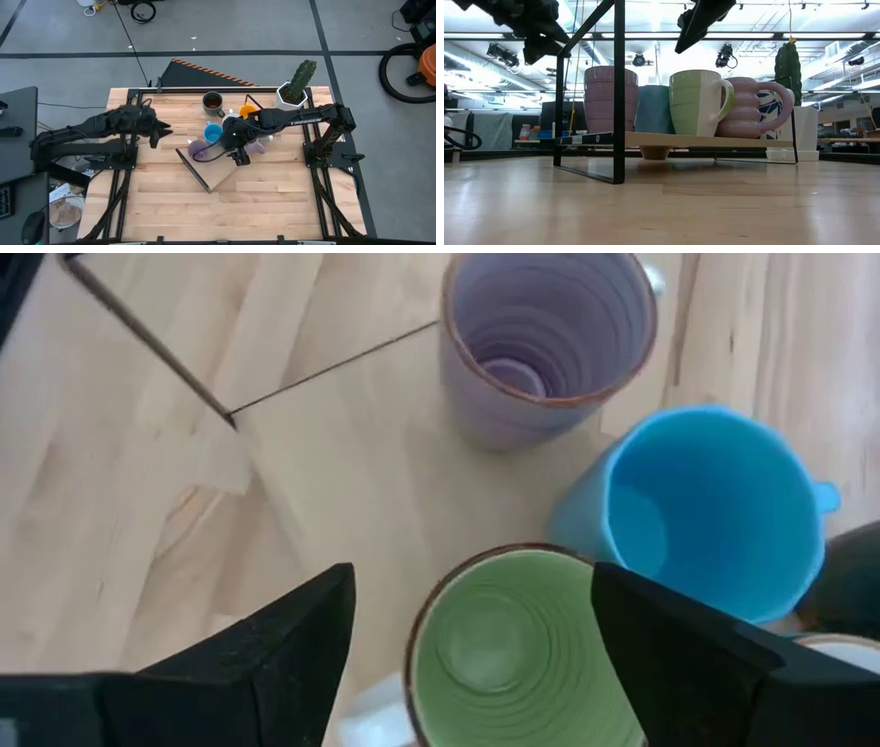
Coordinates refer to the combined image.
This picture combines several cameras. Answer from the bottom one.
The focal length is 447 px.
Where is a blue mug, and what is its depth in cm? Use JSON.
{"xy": [702, 514], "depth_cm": 22.7}
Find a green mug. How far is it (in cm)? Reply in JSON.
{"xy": [516, 651], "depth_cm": 24.9}
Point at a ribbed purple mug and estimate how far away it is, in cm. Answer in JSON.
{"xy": [552, 342], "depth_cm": 24.5}
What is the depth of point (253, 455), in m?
0.263
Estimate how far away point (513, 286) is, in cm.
21.5
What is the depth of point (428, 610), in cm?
15.0
